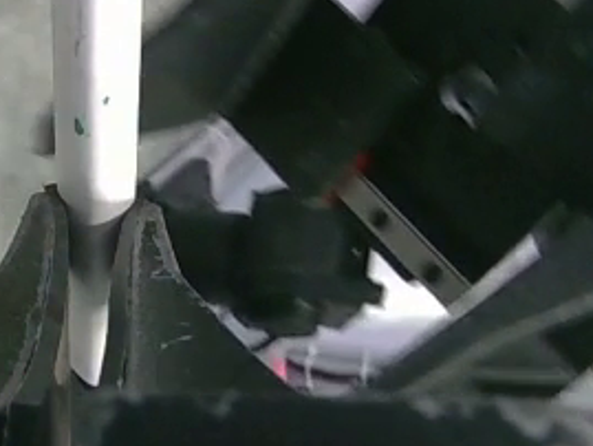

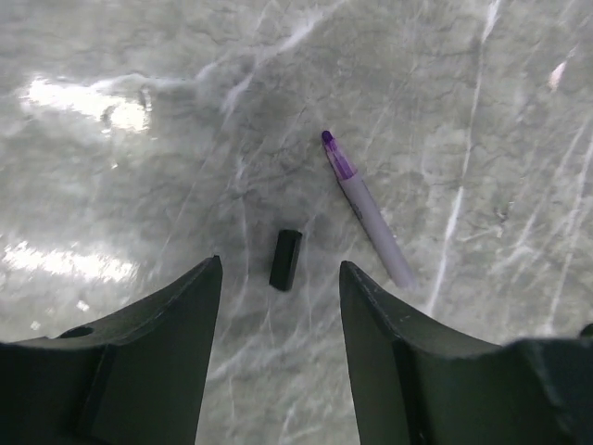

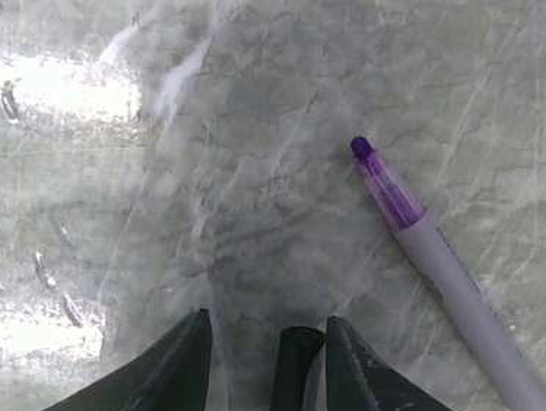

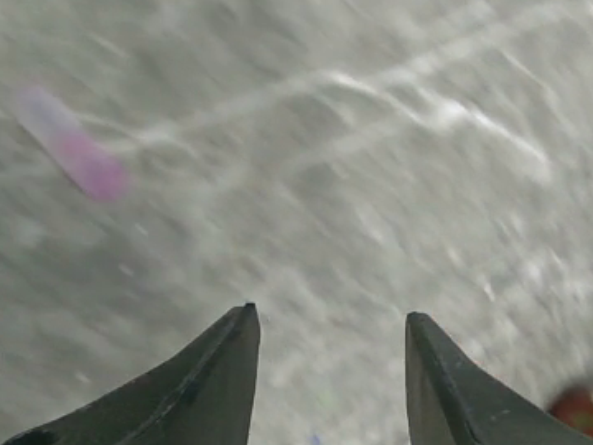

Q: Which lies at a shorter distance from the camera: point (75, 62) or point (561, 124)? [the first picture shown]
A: Point (75, 62).
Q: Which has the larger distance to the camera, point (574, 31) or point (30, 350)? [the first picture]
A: Point (574, 31).
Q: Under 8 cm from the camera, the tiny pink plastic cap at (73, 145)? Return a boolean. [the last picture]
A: False
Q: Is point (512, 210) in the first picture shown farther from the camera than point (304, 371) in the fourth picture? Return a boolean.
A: False
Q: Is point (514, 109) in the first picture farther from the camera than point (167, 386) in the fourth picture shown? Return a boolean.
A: True
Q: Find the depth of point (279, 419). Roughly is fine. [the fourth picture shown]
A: 30 cm.
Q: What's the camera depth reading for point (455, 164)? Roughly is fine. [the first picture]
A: 24 cm.
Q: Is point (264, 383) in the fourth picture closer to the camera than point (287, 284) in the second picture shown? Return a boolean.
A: False
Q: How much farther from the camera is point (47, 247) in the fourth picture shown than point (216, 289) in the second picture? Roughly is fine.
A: 7 cm.
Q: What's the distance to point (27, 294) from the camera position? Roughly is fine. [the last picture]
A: 21 cm.
